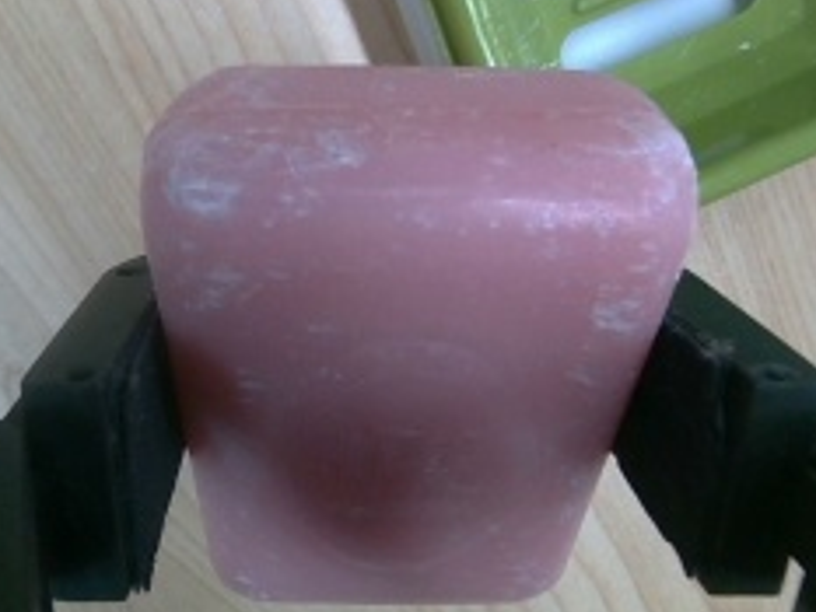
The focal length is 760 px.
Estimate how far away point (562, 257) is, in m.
0.065
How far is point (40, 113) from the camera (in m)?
0.149
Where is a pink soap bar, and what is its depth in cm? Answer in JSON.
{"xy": [418, 222], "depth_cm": 6.4}
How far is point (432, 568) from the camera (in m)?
0.092
